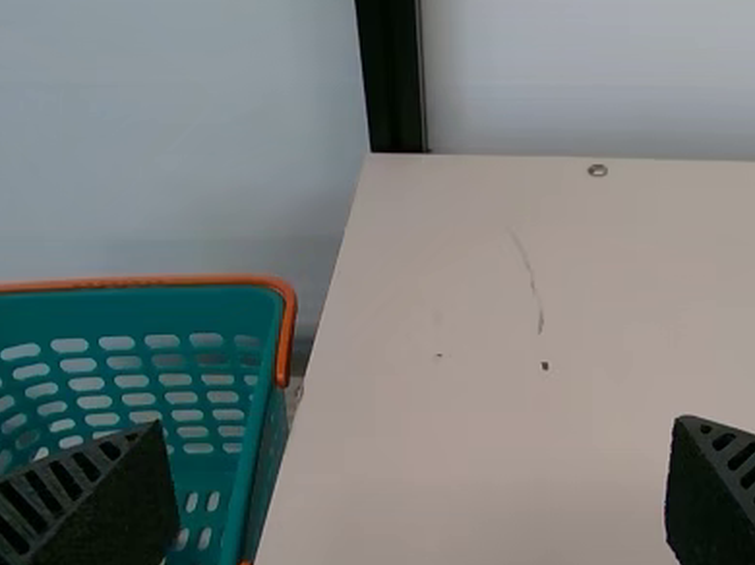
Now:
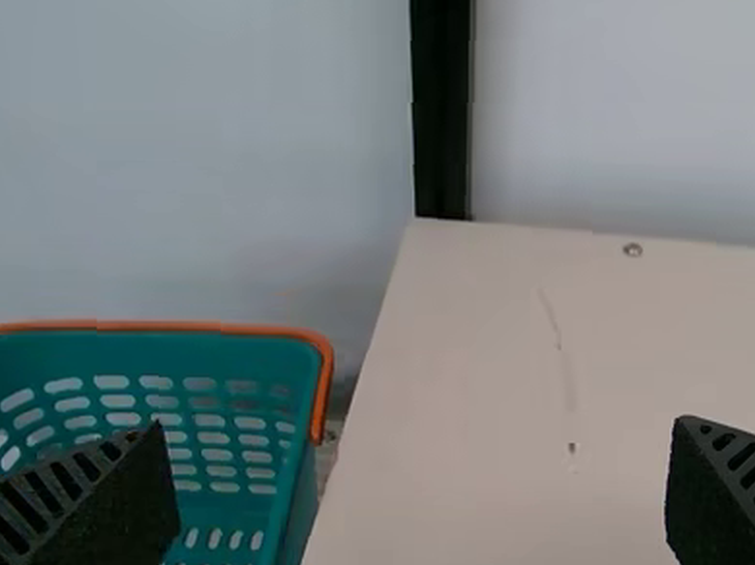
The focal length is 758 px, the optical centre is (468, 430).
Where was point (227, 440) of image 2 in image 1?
[195, 398]
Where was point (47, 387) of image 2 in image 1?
[3, 355]
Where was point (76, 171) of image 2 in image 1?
[14, 129]
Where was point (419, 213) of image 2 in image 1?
[374, 149]
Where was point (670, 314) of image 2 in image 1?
[640, 231]
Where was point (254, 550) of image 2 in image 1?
[233, 510]
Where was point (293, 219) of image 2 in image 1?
[246, 166]
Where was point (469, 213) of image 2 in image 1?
[427, 144]
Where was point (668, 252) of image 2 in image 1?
[635, 171]
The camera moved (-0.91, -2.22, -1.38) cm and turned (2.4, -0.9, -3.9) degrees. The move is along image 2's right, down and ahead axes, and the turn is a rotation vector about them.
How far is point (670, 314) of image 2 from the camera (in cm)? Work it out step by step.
Match in image 1: (640, 231)
Lens distortion: small
Without the rotation = (640, 231) rotated by (-2.4, 0.9, 3.9) degrees = (663, 276)
Disparity in y = 276 - 314 = -38 px
Pixels from centre = 276 - 430 = -154 px
Depth = (focal length × move down - pixels from centre × move ahead) / disparity = (758 × (-2.22) - (-154) × (-1.38)) / (-38) = (-1682.76 - 212.52) / (-38) = -1895.28 / (-38) = 49.9 cm
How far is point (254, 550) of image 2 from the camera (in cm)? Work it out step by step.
Match in image 1: (233, 510)
Lens distortion: small
Without the rotation = (233, 510) rotated by (-2.4, 0.9, 3.9) degrees = (239, 526)
Disparity in y = 526 - 550 = -24 px
Pixels from centre = 526 - 430 = 96 px
Depth = (focal length × move down - pixels from centre × move ahead) / disparity = (758 × (-2.22) - 96 × (-1.38)) / (-24) = (-1682.76 - (-132.48)) / (-24) = -1550.28 / (-24) = 64.6 cm
